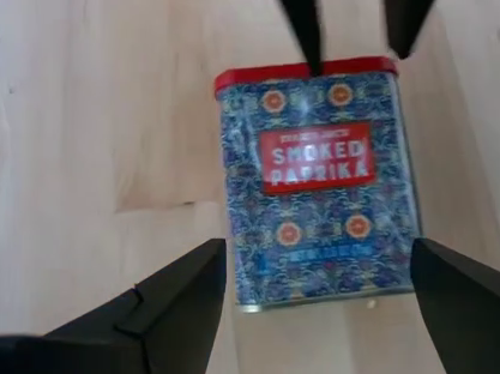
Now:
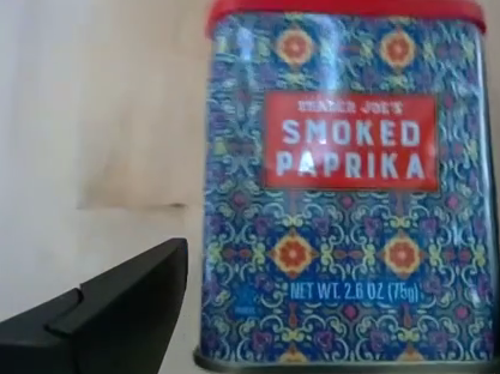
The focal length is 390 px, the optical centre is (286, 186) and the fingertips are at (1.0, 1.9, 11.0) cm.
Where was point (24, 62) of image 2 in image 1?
[66, 109]
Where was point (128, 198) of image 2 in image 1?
[152, 201]
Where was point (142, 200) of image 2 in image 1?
[162, 202]
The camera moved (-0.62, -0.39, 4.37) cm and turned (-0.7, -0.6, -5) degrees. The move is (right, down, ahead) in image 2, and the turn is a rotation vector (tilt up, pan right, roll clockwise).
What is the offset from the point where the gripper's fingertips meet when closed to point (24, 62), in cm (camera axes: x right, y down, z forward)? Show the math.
Same point in image 1: (66, 109)
Lens distortion: small
With the camera's turn undone = (66, 109) rotated by (0.7, 0.6, 5) degrees = (78, 86)
Parallax in x = 78 - 24 = 54 px
Pixels from centre = 78 - 286 = -208 px
Depth = (focal length * move right - pixels from centre * move ahead) / parallax = (390 * (-0.62) - (-208) * 4.37) / 54 = (-241.8 - (-908.96)) / 54 = 667.16 / 54 = 12.4 cm
Right of the camera = (x - centre x) * depth / focal length = (24 - 286) * 12.4 / 390 = -8.3 cm
Down from the camera = (y - centre y) * depth / focal length = (62 - 186) * 12.4 / 390 = -3.9 cm
Offset = (right, down, depth) - fingertips = (-8.3, -3.9, 12.4) - (1.0, 1.9, 11.0) = (-9.3, -5.8, 1.4) cm
Between the fingers? no
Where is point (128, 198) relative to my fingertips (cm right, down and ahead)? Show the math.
Same point in image 1: (152, 201)
Lens distortion: small
With the camera's turn undone = (152, 201) rotated by (0.7, 0.6, 5) degrees = (156, 185)
Parallax in x = 156 - 128 = 28 px
Pixels from centre = 156 - 286 = -130 px
Depth = (focal length * move right - pixels from centre * move ahead) / parallax = (390 * (-0.62) - (-130) * 4.37) / 28 = (-241.8 - (-568.1)) / 28 = 326.3 / 28 = 11.7 cm
Right of the camera = (x - centre x) * depth / focal length = (128 - 286) * 11.7 / 390 = -4.7 cm
Down from the camera = (y - centre y) * depth / focal length = (198 - 186) * 11.7 / 390 = 0.4 cm
Offset = (right, down, depth) - fingertips = (-4.7, 0.4, 11.7) - (1.0, 1.9, 11.0) = (-5.7, -1.5, 0.7) cm
Between the fingers? no
